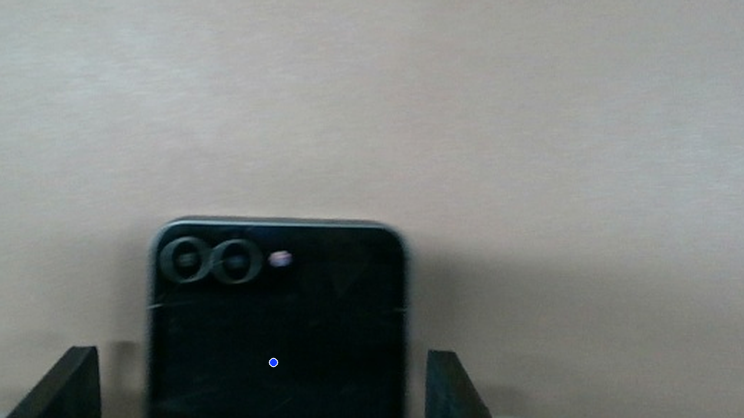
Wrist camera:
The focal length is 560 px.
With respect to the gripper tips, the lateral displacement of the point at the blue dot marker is 0.4 centimetres right.
